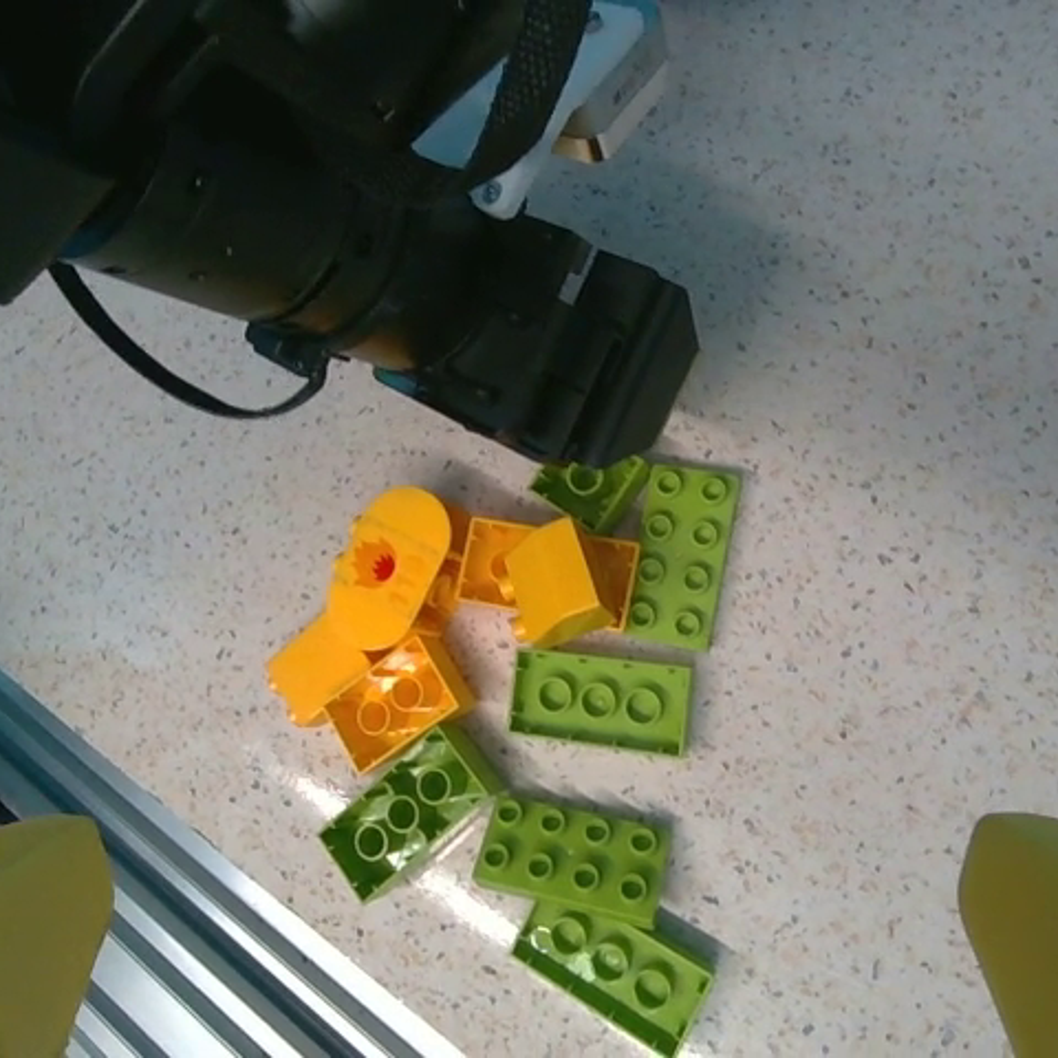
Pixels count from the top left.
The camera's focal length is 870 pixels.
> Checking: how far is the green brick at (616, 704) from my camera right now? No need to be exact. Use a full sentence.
The camera depth at the green brick at (616, 704) is 0.30 meters.
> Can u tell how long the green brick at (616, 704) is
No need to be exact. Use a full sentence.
The maximum extent of the green brick at (616, 704) is roughly 0.06 meters.
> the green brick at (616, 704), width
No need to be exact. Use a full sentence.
In reality, the green brick at (616, 704) is 0.03 meters wide.
